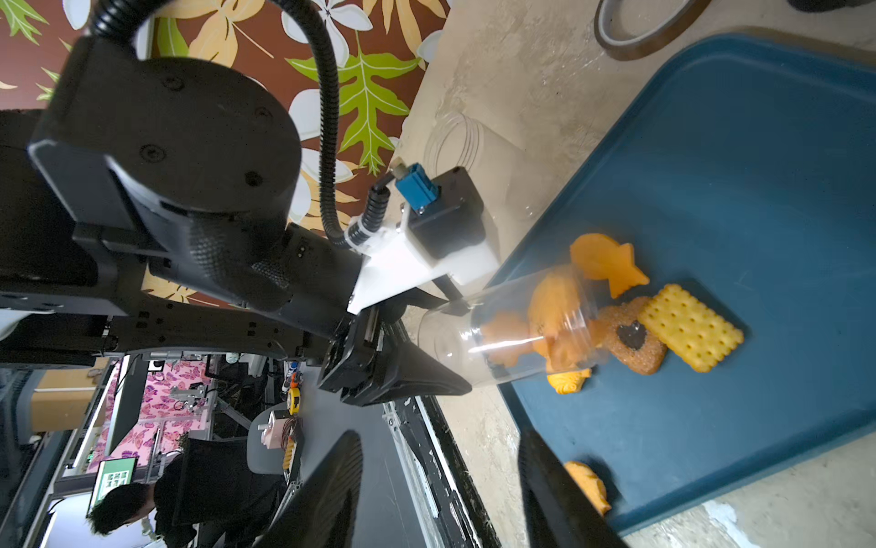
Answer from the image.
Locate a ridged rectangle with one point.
<690, 328>
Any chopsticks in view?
No.
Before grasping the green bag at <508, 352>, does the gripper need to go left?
Not in this picture.
